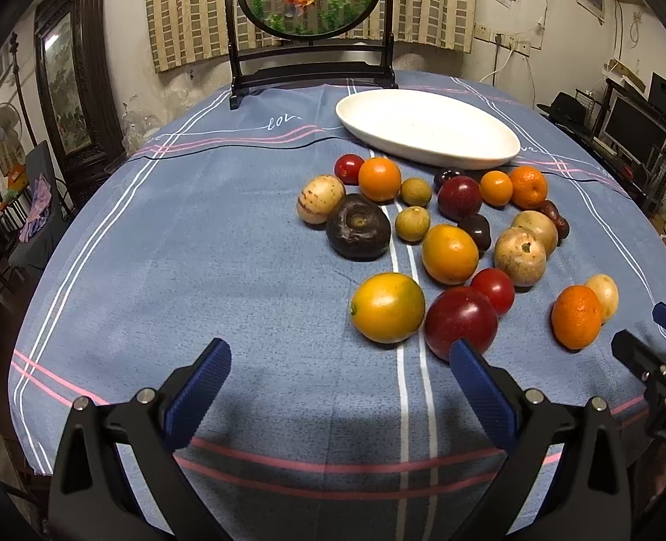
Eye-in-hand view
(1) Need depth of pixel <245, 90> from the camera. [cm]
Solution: 49.7 cm
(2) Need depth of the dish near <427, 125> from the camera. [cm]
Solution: 33.5 cm
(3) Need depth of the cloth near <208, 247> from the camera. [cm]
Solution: 20.0 cm
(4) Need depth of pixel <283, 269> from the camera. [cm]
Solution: 18.4 cm
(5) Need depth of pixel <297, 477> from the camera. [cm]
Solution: 9.4 cm
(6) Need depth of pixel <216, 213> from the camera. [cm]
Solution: 22.7 cm
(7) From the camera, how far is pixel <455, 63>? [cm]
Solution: 87.2 cm
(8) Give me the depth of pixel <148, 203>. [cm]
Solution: 24.7 cm
